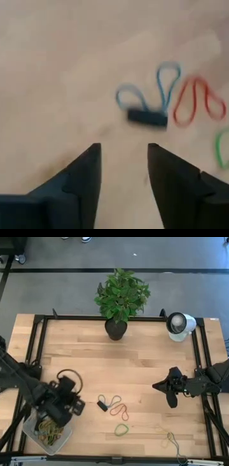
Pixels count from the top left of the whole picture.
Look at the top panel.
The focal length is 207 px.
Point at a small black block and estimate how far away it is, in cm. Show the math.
Location: (147, 117)
Edge pixels: (126, 113), (167, 121)
Size in pixels = √((167 - 126)² + (121 - 113)²) = 42 px
Actual size ≈ 5.9 cm
Depth = focal length · actual size / size in pixels = 207 · 5.9 / 42 = 29.1 cm
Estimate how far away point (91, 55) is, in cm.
29.1
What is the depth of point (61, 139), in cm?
26.4
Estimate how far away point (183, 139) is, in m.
0.30
